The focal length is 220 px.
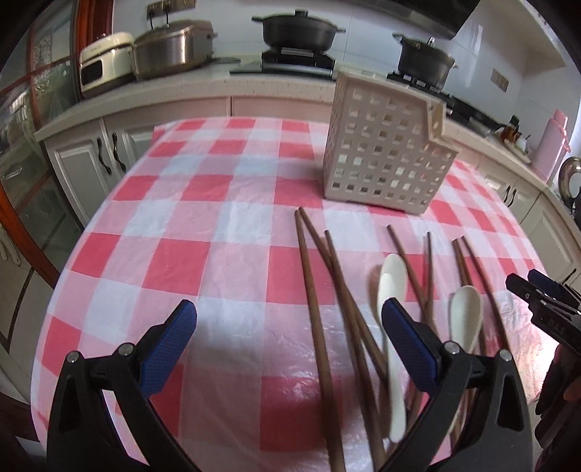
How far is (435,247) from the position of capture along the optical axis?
0.231 metres

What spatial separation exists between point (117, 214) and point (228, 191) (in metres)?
0.149

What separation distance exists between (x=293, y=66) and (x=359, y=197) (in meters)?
0.516

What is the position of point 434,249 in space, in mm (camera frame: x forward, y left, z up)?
(229, -174, -12)

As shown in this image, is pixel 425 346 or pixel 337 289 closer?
pixel 425 346

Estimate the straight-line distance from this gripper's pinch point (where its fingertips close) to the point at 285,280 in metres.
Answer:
0.055

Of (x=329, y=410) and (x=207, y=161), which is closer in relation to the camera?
(x=329, y=410)

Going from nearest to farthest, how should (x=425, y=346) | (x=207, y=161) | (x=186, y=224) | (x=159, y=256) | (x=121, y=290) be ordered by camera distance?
(x=425, y=346)
(x=121, y=290)
(x=159, y=256)
(x=186, y=224)
(x=207, y=161)

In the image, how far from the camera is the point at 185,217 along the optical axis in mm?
223

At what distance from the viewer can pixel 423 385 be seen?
6.2 cm

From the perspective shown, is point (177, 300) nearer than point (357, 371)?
No

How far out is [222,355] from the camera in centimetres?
13.9

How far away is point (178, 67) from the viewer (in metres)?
0.484

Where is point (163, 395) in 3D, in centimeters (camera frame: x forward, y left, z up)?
(11.0, 8.8, -11.0)

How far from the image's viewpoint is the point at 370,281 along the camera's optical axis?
193 millimetres

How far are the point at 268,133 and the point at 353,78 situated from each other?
260 mm

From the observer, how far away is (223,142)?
350 millimetres

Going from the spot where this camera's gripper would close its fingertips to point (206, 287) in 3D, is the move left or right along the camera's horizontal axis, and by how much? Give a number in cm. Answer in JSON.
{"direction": "left", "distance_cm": 6.8}

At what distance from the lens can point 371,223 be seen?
0.245 meters

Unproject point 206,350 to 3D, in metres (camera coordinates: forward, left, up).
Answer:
(0.139, 0.060, -0.080)

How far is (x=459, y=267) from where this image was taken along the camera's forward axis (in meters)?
0.211

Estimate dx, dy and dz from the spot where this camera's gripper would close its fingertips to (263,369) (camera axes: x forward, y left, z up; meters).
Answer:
(0.005, 0.018, -0.056)

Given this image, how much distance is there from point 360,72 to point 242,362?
3.508 ft

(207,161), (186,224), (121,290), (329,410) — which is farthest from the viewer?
(207,161)

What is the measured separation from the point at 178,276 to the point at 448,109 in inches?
35.67

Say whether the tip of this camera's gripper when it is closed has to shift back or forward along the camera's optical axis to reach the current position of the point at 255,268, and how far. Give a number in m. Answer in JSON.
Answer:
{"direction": "forward", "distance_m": 0.060}

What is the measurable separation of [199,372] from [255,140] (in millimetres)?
353
